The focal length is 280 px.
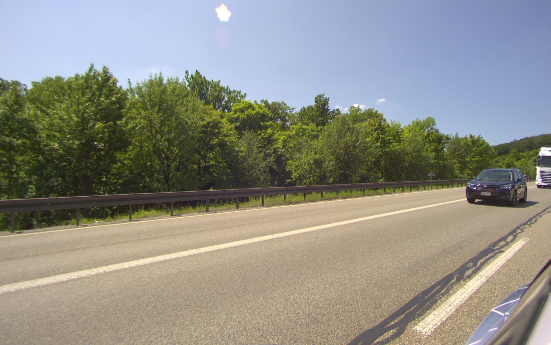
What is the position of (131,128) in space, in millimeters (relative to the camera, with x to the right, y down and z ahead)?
(-6748, -1855, 13665)

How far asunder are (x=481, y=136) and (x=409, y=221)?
52680 millimetres

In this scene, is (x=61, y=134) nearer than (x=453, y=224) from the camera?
No

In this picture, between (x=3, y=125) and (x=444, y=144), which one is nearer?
(x=3, y=125)

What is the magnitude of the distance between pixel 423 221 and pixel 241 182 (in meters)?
13.9

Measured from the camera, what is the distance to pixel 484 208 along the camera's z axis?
11.7 metres

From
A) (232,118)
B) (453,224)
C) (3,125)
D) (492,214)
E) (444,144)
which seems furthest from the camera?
(444,144)

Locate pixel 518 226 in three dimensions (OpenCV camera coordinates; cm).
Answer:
(683, 151, 788)

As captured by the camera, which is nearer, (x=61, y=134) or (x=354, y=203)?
(x=354, y=203)

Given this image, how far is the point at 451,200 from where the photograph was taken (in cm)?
1427

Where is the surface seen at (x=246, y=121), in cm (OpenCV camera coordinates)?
(-243, -436, 2685)

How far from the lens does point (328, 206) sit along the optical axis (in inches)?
459

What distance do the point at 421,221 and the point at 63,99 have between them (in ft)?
53.3

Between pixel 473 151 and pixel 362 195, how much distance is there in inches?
1760

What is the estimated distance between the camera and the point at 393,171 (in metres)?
38.0

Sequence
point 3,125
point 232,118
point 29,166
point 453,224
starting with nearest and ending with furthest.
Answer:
point 453,224 → point 3,125 → point 29,166 → point 232,118

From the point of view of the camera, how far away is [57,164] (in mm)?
12659

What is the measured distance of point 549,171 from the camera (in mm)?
27424

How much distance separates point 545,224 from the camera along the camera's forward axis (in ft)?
27.1

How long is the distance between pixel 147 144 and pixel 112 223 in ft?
22.7

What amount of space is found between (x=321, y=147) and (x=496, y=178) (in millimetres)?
15225

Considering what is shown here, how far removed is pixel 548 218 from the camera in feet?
30.4

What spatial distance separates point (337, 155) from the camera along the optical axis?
2449 centimetres
